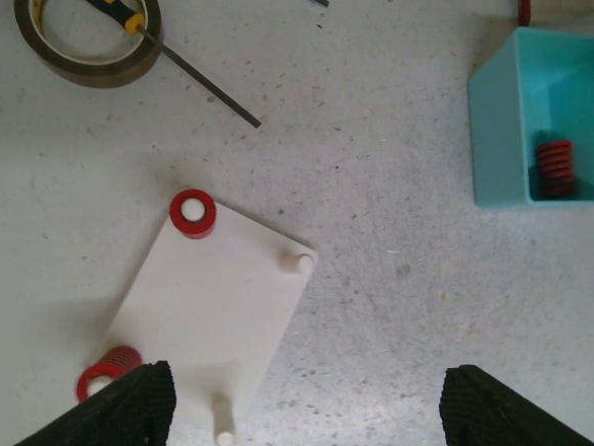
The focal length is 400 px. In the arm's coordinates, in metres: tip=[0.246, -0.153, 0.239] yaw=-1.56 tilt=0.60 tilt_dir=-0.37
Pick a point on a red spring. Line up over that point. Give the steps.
Red spring: pixel (553, 154)
Spot straight below the gripper: (245, 319)
Gap right in the picture ≈ 0.287 m
Gap up in the picture ≈ 0.149 m
Picture right, in the arm's axes = (cos(yaw), sin(yaw)) = (cos(-1.56), sin(-1.56)) = (0.011, -1.000)
Picture up, in the arm's axes = (-sin(yaw), cos(yaw)) = (1.000, 0.011)
Move = gap right × picture right + gap up × picture up = 0.287 × (0.011, -1.000) + 0.149 × (1.000, 0.011) = (0.152, -0.285) m
New position = tip + move = (0.246, -0.153) + (0.152, -0.285) = (0.398, -0.438) m
Distance to move = √(0.152² + (-0.285)²) = 0.323 m
Lined up before moving (within 0.02 m)? 0.323 ≥ 0.02, so no
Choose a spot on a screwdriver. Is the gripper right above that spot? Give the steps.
Screwdriver: pixel (133, 20)
Spot straight below the gripper: (245, 319)
Gap right in the picture ≈ -0.089 m
Gap up in the picture ≈ 0.222 m
Picture right, in the arm's axes = (cos(yaw), sin(yaw)) = (cos(-1.56), sin(-1.56)) = (0.011, -1.000)
Picture up, in the arm's axes = (-sin(yaw), cos(yaw)) = (1.000, 0.011)
Move = gap right × picture right + gap up × picture up = -0.089 × (0.011, -1.000) + 0.222 × (1.000, 0.011) = (0.221, 0.091) m
New position = tip + move = (0.246, -0.153) + (0.221, 0.091) = (0.467, -0.062) m
Distance to move = √(0.221² + 0.091²) = 0.239 m
Lined up (within 0.02 m)? 0.239 ≥ 0.02, so no
